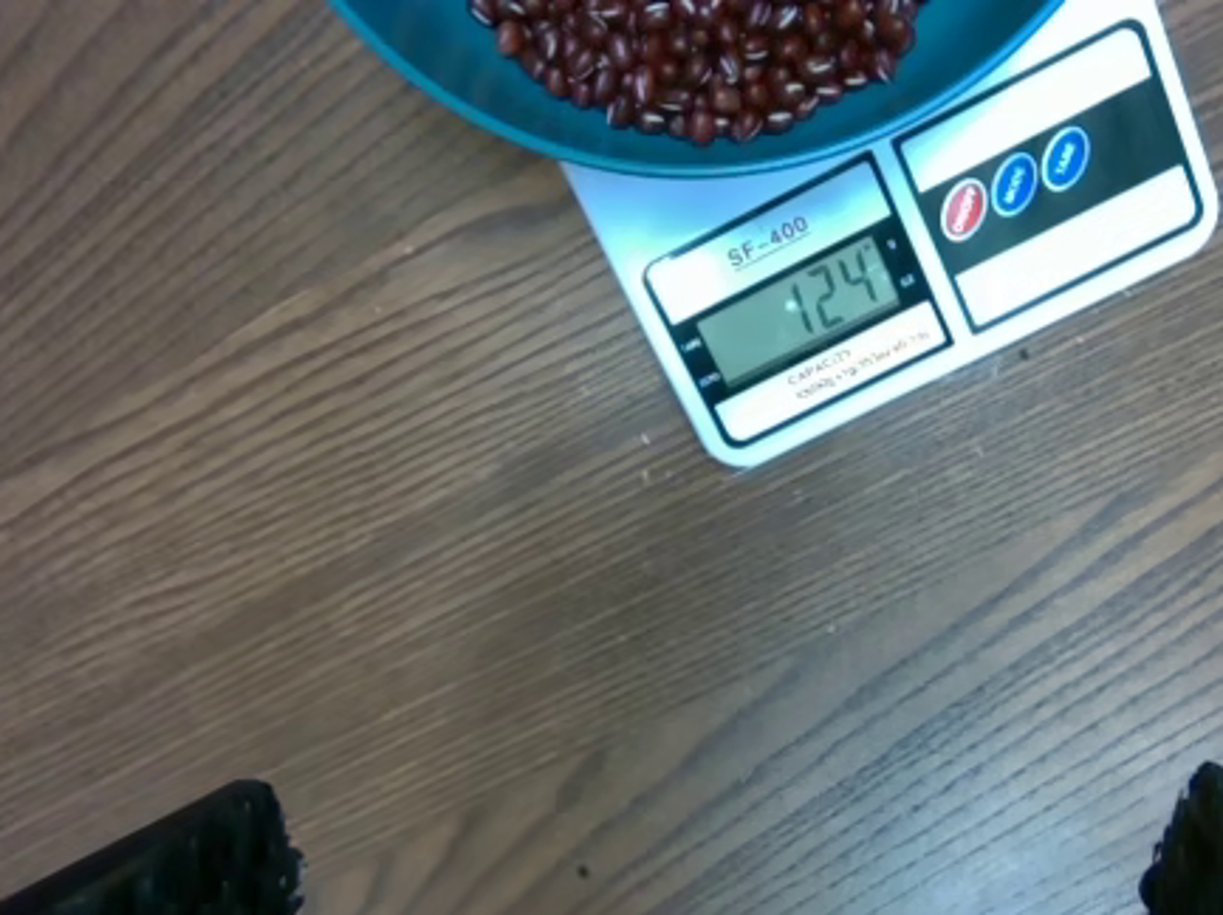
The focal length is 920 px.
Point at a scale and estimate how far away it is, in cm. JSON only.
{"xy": [834, 278], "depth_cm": 24.7}
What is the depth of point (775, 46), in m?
0.20
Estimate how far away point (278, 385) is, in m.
0.28
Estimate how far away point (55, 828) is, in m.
0.30
